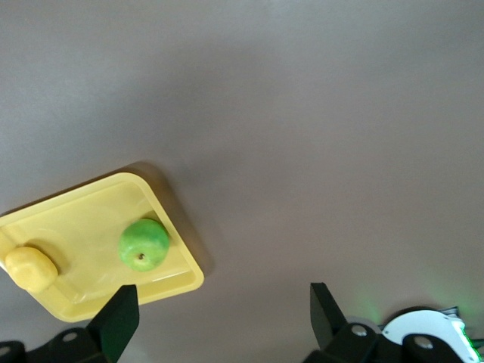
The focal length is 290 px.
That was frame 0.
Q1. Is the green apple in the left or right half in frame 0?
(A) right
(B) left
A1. (B) left

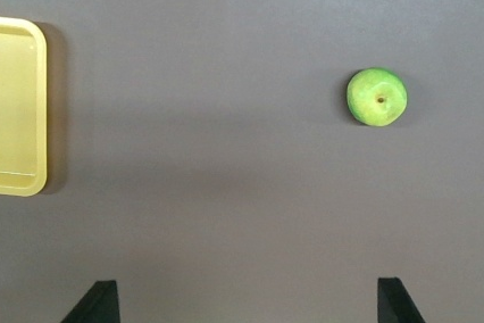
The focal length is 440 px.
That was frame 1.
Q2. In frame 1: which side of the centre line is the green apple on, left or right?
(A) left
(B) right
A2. (B) right

